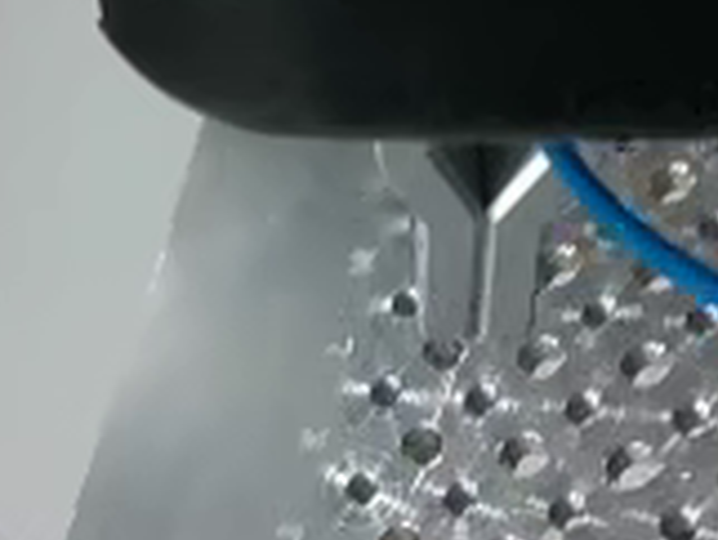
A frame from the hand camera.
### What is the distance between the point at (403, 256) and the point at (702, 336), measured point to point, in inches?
2.5 in

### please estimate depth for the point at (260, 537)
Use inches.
10.2 in

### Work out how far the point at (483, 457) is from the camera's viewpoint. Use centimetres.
25.2 cm

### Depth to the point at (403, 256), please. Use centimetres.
27.9 cm

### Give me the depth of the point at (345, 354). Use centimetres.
27.2 cm

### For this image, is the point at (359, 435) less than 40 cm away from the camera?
yep

